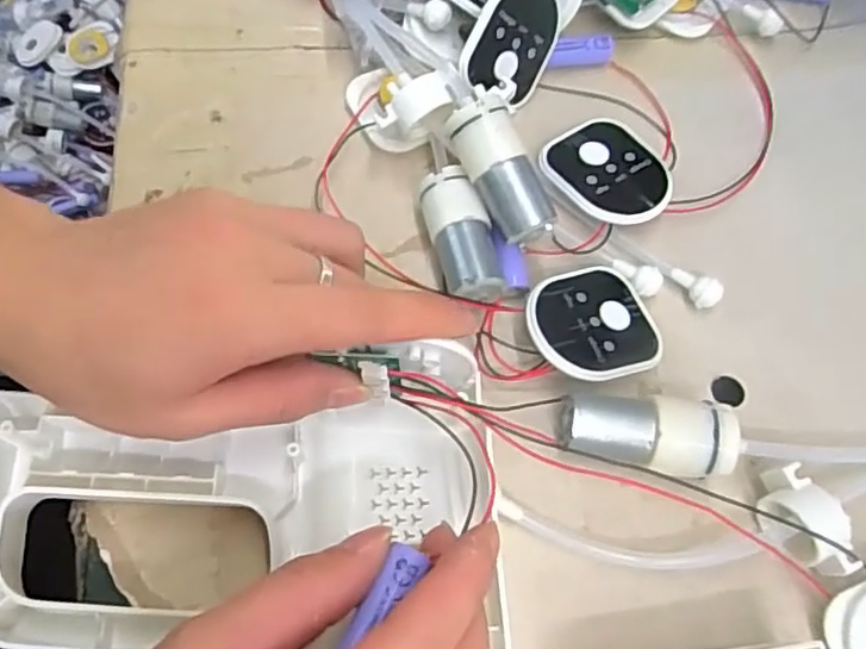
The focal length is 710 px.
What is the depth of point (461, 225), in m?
0.294
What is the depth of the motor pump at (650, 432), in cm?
27.3
